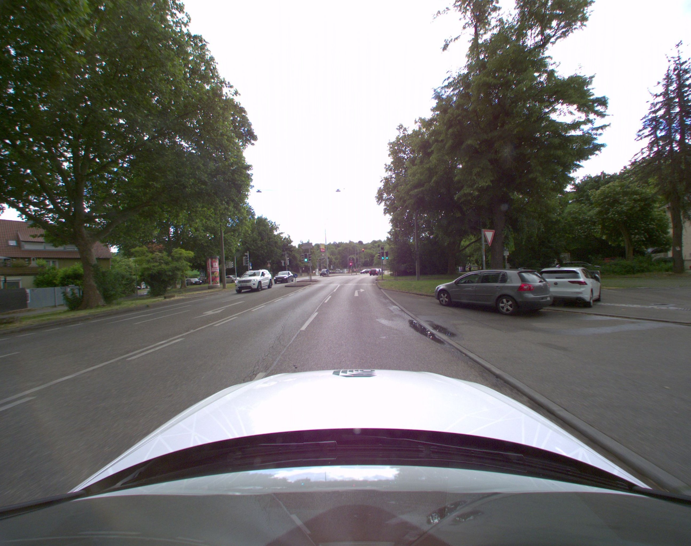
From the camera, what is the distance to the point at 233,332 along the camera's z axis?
22.5 ft

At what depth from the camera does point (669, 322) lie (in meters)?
6.53

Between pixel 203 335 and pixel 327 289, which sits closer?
pixel 203 335

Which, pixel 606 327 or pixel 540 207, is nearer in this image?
pixel 606 327

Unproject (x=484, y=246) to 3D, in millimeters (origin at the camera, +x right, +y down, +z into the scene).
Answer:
(6019, -1127, 11627)

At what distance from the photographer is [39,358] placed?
16.7ft

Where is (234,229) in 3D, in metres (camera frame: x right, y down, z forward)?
(-17.63, -6.32, 39.23)

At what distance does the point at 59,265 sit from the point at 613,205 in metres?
70.8

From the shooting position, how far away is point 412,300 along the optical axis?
1219 cm

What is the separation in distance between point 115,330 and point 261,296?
8.94 meters

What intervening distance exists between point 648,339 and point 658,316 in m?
3.09

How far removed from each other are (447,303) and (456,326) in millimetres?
3802

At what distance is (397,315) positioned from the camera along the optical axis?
8.95 m

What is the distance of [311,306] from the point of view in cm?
1142

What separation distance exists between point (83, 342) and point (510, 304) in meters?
11.8

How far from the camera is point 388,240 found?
129 ft

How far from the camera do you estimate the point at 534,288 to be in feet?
26.0

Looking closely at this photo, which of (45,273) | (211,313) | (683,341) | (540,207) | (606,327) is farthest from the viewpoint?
(45,273)

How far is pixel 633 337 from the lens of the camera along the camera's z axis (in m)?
5.31

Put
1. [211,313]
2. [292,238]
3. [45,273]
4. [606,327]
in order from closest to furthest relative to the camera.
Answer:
[606,327] < [211,313] < [45,273] < [292,238]

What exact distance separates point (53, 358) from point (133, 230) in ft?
63.1

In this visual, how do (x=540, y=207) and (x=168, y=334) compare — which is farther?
(x=540, y=207)

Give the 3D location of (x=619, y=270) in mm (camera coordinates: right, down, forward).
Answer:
(22201, -55, 21362)
